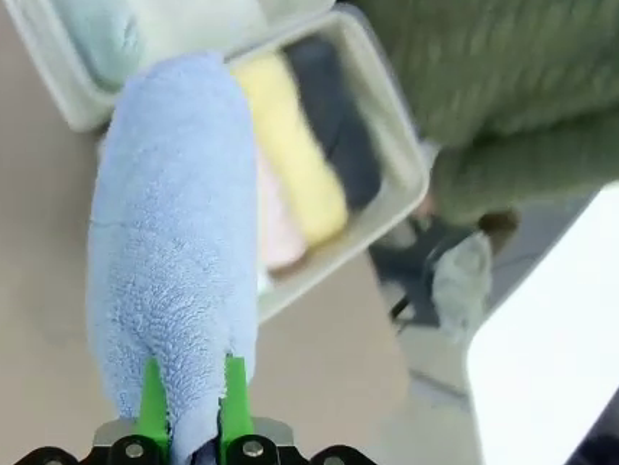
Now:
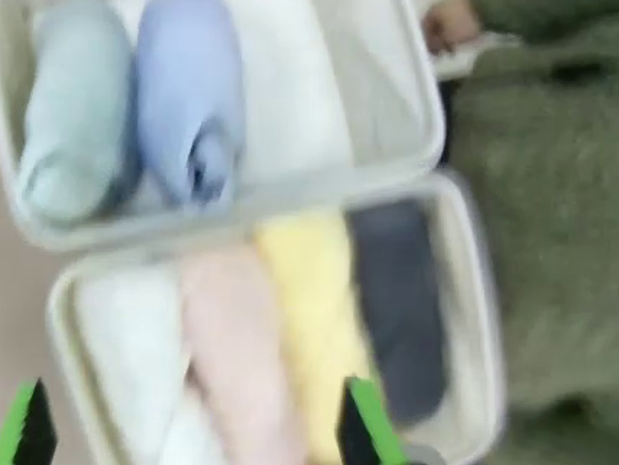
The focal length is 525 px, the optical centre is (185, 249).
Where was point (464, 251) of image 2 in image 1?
[371, 61]
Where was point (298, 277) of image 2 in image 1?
[265, 105]
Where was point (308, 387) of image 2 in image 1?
[293, 183]
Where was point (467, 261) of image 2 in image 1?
[374, 67]
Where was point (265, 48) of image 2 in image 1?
out of view
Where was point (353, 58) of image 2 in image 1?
out of view
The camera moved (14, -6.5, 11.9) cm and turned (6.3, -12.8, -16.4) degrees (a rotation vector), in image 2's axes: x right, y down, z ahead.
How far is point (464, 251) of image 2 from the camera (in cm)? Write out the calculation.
Same point in image 1: (371, 61)
Lens distortion: too large to triangulate
Depth: about 32.4 cm
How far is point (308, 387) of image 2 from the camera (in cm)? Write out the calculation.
Same point in image 1: (293, 183)
Lens distortion: small
Without the rotation = (293, 183) rotated by (-6.3, 12.8, 16.4) degrees = (428, 291)
Disparity in x = 428 - 308 = 120 px
Pixels from centre = 428 - 185 = 243 px
Depth = (focal length * move right - pixels from centre * move ahead) / disparity = (525 * 14 - 243 * 11.9) / 120 = (7350 - 2891.7) / 120 = 4458.3 / 120 = 37.2 cm
